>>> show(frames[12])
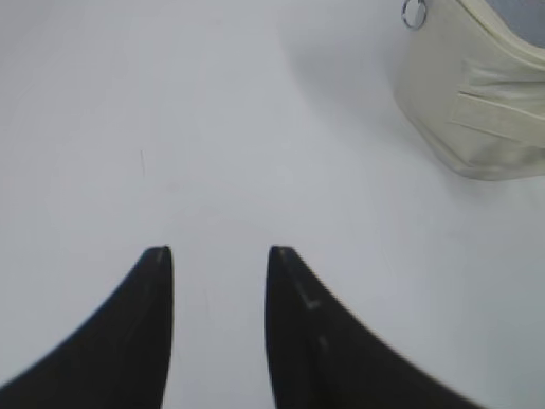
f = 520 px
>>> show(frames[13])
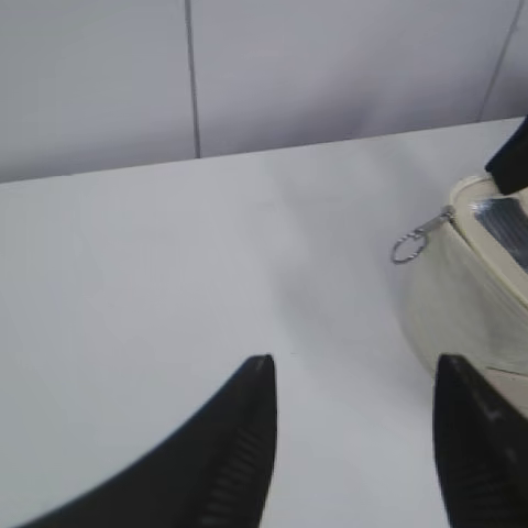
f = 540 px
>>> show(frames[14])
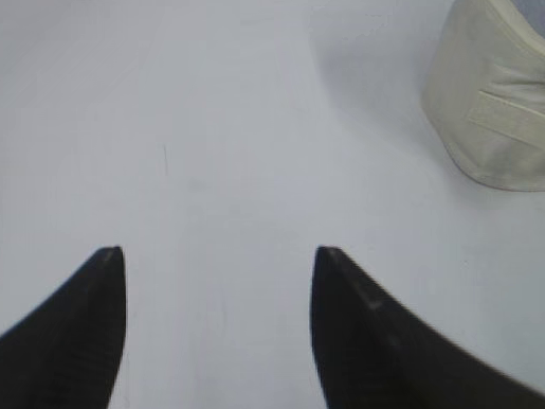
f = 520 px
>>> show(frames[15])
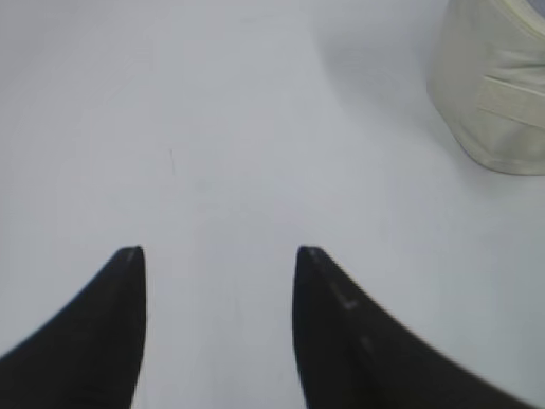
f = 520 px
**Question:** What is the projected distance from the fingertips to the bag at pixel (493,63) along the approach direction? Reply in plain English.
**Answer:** The gripper's remaining advance to be level with the bag at pixel (493,63) is 29.1cm.

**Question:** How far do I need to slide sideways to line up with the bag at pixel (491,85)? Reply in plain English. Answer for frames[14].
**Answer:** The lateral move that lines the hand up with the bag at pixel (491,85) is 21.0cm right.

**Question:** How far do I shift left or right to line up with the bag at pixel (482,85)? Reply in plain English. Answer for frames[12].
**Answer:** Seen from the wrist camera, the bag at pixel (482,85) is offset from the fingertips by 20.1cm right.

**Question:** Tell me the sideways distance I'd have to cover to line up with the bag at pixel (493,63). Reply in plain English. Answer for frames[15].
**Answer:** Laterally, the bag at pixel (493,63) lies away from the gripper tips by 21.1cm right.

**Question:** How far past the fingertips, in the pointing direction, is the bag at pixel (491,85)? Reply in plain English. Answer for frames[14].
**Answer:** Moving straight along its axis, the tool tip reaches the level of the bag at pixel (491,85) after 28.7cm.

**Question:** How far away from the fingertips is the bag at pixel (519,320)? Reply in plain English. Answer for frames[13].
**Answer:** The Euclidean distance from the gripper fingertips to the bag at pixel (519,320) is 19.8cm.

